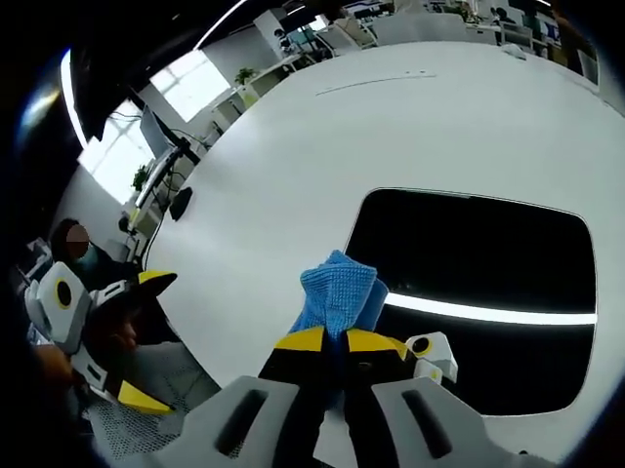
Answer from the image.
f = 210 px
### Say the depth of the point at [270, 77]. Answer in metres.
2.915 metres

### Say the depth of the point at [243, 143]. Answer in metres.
0.455 metres

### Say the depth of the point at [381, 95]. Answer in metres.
0.305 metres

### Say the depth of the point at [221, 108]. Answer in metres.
3.466 metres

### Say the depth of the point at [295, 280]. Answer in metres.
0.179 metres

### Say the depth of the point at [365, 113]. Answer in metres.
0.284 metres

